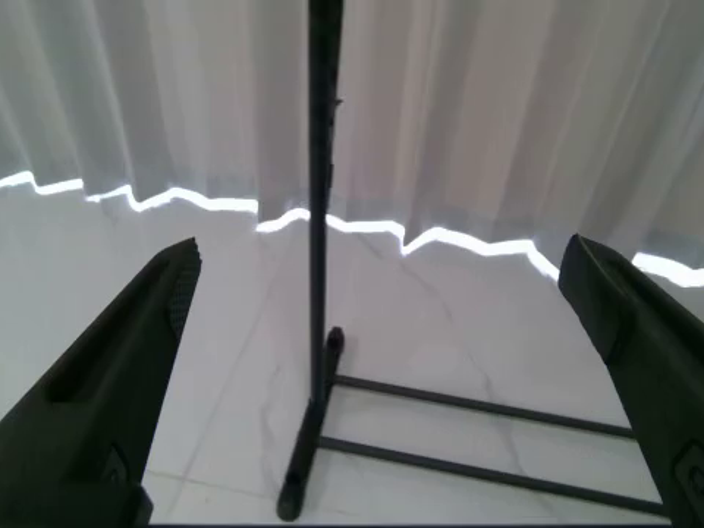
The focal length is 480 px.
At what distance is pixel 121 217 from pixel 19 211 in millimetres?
286

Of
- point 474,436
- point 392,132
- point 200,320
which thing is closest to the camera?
point 474,436

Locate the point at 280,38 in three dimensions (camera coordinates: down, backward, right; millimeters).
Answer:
(-527, -1114, -167)

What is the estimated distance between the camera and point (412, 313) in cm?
112.6

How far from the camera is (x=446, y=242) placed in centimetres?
134.5

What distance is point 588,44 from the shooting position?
1043 millimetres

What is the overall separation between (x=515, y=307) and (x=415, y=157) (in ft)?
1.453

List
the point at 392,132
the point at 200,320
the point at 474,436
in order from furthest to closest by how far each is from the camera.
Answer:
the point at 392,132
the point at 200,320
the point at 474,436

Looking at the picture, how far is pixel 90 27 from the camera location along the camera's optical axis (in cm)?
115.3

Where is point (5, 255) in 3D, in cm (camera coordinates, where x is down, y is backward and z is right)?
(-2.0, -117.0, -86.8)

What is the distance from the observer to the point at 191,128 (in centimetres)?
130.2

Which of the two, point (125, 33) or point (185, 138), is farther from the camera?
point (185, 138)

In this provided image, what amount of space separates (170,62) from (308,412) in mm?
941

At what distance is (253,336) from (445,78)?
732 millimetres

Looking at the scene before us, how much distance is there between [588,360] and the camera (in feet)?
3.432

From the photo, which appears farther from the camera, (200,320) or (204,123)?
(204,123)

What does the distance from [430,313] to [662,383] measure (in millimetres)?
971

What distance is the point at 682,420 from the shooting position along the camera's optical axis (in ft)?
0.502

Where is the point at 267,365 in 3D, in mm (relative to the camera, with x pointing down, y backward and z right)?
(210, -975, -173)

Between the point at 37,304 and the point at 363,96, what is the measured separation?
89.8 cm

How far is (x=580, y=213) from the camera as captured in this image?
120.9 centimetres

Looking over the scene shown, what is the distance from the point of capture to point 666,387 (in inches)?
6.38

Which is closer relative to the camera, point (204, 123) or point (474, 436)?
point (474, 436)
